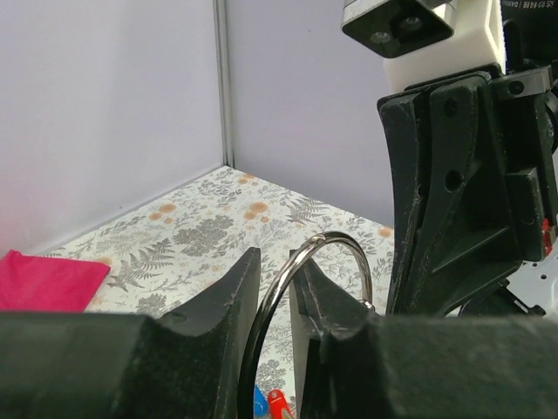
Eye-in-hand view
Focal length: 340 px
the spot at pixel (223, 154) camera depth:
104.3 centimeters
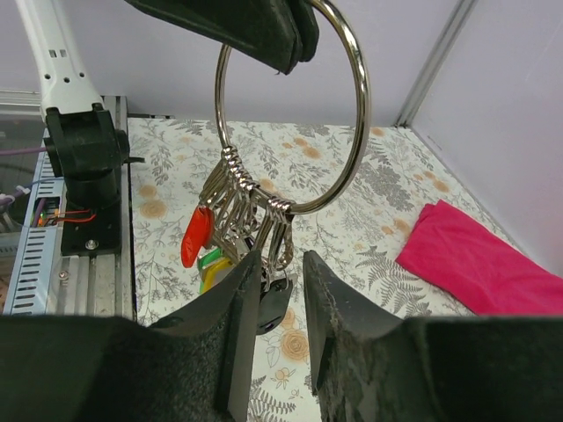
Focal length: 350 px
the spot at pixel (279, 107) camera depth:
84.4 centimeters
